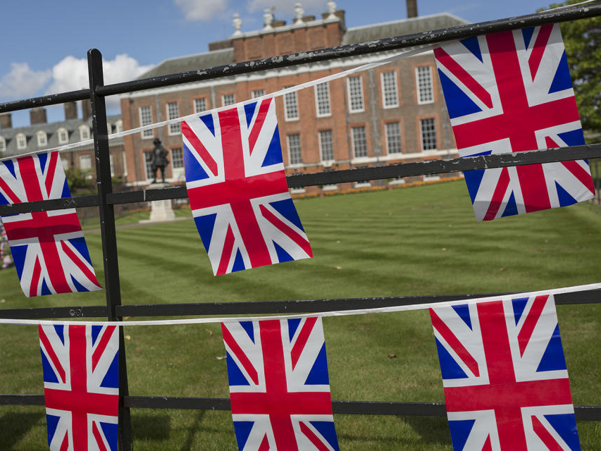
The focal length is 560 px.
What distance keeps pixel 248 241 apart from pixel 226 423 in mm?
1626

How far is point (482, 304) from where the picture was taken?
2.04 meters

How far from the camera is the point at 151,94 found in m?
51.9

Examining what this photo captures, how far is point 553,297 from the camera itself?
1.99 meters

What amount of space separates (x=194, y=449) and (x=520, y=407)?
1821mm

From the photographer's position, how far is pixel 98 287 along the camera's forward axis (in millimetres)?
2743

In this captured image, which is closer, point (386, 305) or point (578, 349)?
point (386, 305)

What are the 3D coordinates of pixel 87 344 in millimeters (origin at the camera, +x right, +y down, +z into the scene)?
(-980, 545, 2569)

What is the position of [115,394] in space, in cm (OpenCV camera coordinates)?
(-83, 76, 252)

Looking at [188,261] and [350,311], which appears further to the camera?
[188,261]

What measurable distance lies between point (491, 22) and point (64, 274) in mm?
2261

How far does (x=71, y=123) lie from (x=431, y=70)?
4456 centimetres

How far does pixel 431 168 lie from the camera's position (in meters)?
2.12

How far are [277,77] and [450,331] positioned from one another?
4877 cm

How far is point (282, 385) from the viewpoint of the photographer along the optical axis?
89.2 inches

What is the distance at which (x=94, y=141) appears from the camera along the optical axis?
258cm

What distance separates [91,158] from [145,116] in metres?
16.6

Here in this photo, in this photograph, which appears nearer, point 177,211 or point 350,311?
point 350,311

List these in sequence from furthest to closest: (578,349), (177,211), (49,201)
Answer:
(177,211), (578,349), (49,201)

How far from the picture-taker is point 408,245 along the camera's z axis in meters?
11.4

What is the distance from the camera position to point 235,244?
2.34 m

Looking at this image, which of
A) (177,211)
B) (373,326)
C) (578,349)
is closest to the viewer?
(578,349)

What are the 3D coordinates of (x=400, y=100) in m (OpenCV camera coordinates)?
(8.49, -10.62, 47.95)
